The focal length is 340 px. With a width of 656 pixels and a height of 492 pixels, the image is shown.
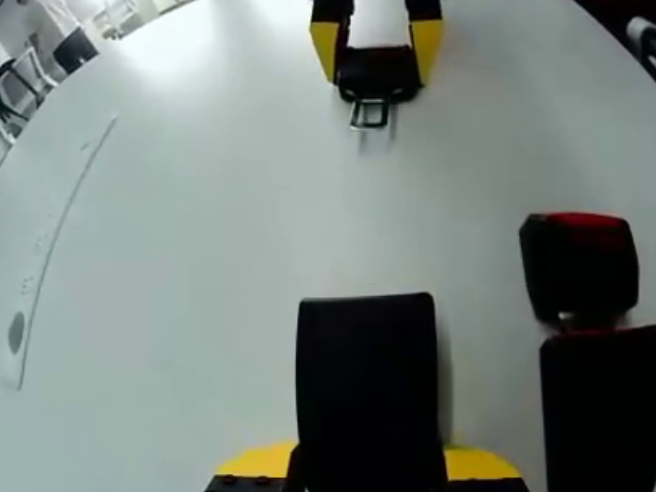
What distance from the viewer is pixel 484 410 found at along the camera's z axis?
111 millimetres

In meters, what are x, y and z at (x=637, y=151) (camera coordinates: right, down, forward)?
(0.198, -0.069, 0.147)

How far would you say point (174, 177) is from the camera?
215mm

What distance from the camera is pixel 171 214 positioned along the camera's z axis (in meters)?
0.20

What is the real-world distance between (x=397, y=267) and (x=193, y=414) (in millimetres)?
117

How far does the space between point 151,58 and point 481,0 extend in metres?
0.40

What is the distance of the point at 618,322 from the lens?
0.11 m

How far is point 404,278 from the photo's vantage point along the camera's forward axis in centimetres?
14.5

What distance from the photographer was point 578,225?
0.11 m

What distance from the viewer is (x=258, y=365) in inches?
5.56

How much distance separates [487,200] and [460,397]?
95mm

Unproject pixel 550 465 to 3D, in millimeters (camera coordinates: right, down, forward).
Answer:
(80, 79, 85)

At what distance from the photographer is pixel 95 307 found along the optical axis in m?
0.18

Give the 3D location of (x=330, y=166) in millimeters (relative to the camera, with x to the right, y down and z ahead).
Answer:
(1, -44, 185)

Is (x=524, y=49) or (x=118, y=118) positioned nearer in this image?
(x=524, y=49)

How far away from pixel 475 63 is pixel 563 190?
0.12m

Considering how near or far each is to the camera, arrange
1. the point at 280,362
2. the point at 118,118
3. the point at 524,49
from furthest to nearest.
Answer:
the point at 118,118 > the point at 524,49 > the point at 280,362

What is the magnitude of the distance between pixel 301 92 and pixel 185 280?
0.15 metres

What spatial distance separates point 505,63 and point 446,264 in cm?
17.9

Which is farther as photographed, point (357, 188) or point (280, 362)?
point (357, 188)

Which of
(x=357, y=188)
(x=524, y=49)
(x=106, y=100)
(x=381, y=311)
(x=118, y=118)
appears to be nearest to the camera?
(x=381, y=311)

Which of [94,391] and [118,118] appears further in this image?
[118,118]

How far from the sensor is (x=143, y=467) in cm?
12.8
